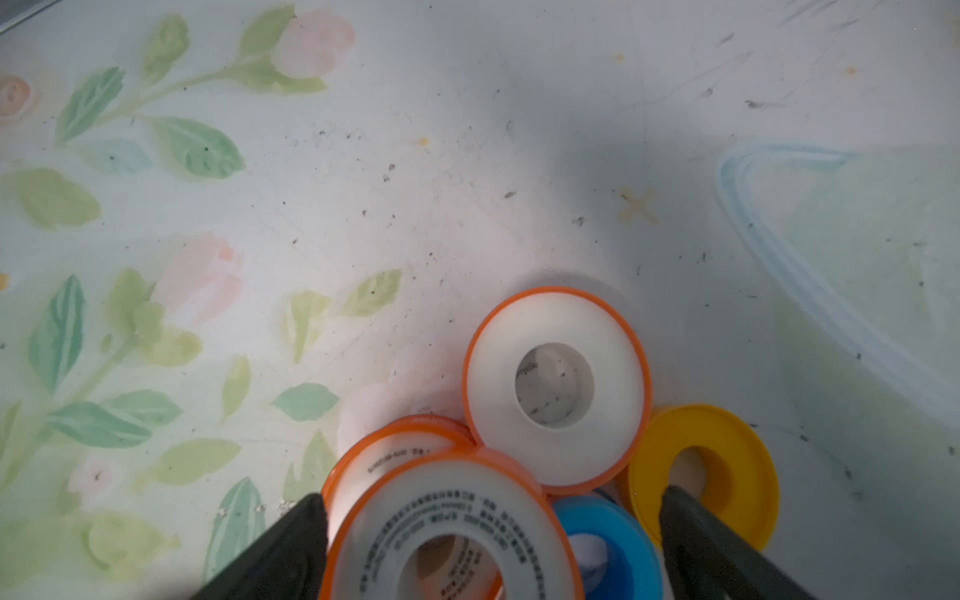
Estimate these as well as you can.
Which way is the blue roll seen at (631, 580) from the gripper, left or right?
Right.

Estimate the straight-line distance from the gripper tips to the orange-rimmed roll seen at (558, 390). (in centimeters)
About 7.0 cm.

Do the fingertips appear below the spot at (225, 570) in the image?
No.

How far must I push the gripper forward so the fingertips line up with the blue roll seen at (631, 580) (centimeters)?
About 0.6 cm.

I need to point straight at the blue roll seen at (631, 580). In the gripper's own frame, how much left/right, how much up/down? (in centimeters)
Right 5.2 cm, down 4.7 cm.

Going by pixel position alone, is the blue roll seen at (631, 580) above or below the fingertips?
Below.

